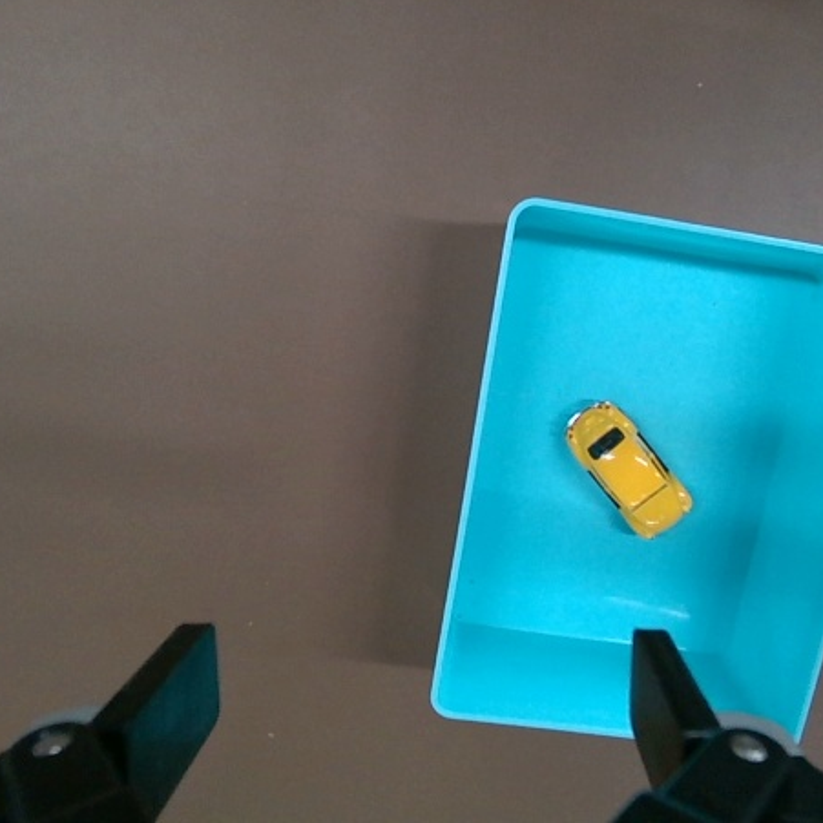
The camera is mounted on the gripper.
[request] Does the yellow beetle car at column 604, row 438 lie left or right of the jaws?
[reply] right
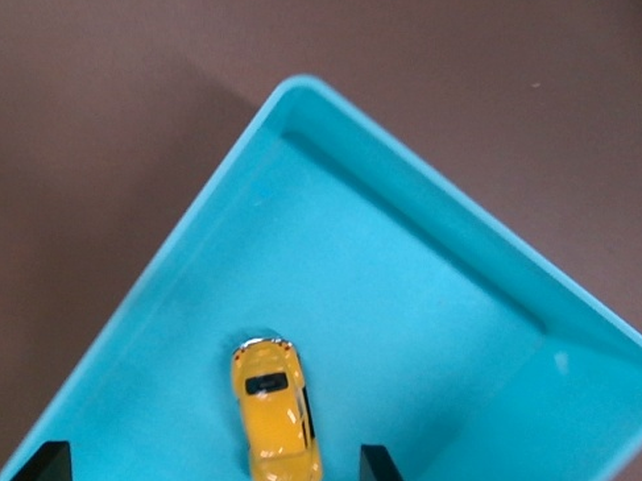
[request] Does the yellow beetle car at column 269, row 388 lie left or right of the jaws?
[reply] right
